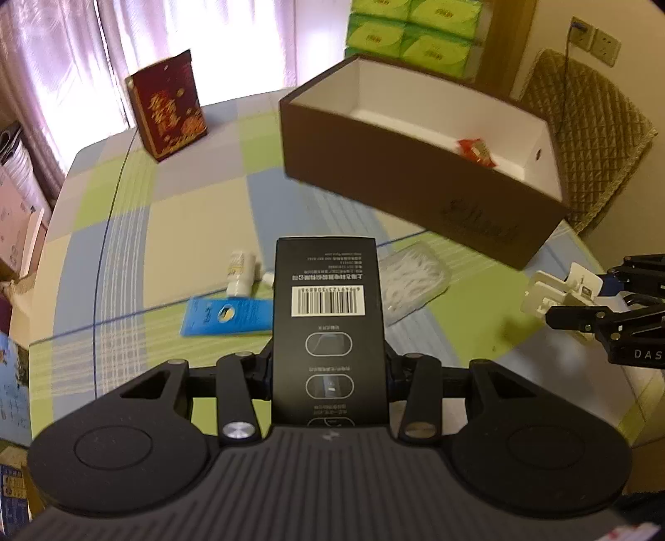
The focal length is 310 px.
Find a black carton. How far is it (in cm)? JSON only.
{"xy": [328, 333], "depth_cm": 11.1}
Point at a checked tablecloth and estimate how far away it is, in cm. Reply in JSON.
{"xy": [200, 217], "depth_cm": 35.8}
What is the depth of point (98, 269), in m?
0.308
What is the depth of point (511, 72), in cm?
71.5
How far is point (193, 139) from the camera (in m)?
0.443
